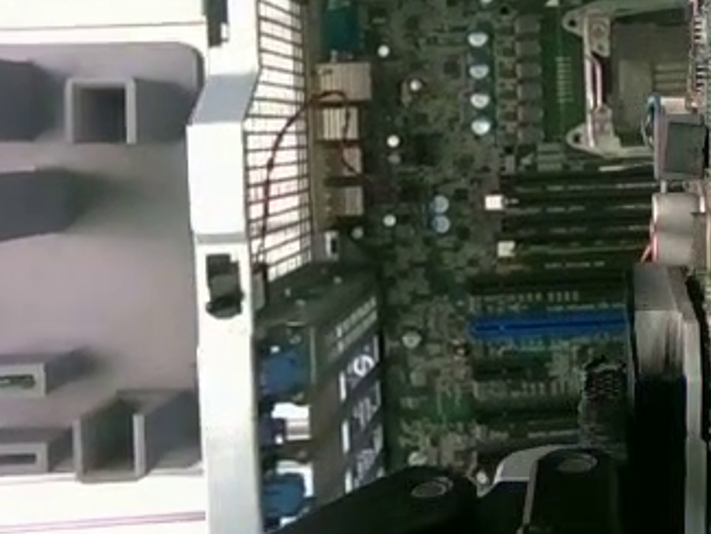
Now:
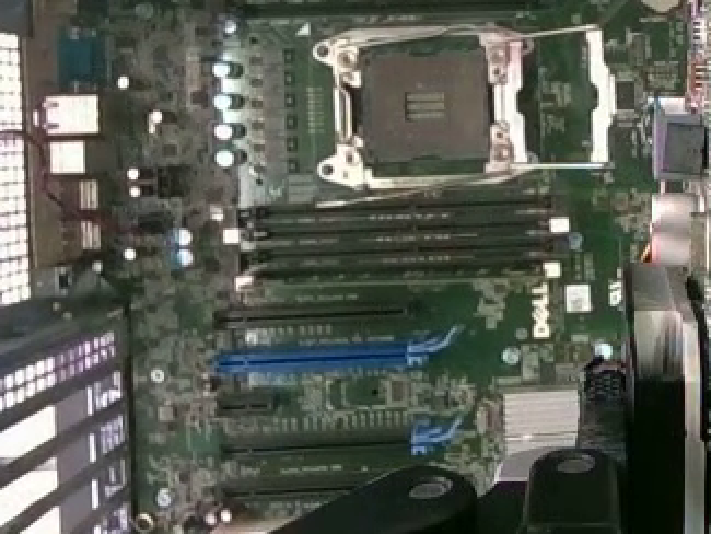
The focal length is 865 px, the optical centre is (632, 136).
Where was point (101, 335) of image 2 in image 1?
[369, 299]
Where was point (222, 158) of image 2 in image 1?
[477, 126]
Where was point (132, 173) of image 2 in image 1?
[392, 141]
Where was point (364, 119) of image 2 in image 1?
[612, 88]
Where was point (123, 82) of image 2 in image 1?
[383, 50]
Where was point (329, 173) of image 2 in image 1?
[578, 142]
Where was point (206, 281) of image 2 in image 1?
[458, 248]
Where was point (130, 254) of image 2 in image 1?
[389, 221]
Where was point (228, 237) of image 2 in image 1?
[490, 203]
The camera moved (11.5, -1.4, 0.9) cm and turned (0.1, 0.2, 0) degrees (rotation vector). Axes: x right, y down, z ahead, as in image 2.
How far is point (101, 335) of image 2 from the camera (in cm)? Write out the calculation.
Same point in image 1: (369, 299)
Lens distortion: small
With the camera's turn undone = (369, 299) rotated by (-0.1, -0.2, 0) degrees = (366, 301)
Parallax in x = 366 - 101 = 265 px
Pixels from centre = 366 - 632 = -266 px
Depth = (focal length * move right - pixels from centre * move ahead) / parallax = (865 * 11.5 - (-266) * 0.9) / 265 = (9947.5 - (-239.4)) / 265 = 10186.9 / 265 = 38.4 cm
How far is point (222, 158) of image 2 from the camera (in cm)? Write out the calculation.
Same point in image 1: (477, 126)
Lens distortion: small
With the camera's turn undone = (477, 126) rotated by (-0.1, -0.2, 0) degrees = (474, 128)
Parallax in x = 474 - 222 = 252 px
Pixels from centre = 474 - 632 = -158 px
Depth = (focal length * move right - pixels from centre * move ahead) / parallax = (865 * 11.5 - (-158) * 0.9) / 252 = (9947.5 - (-142.2)) / 252 = 10089.7 / 252 = 40.0 cm
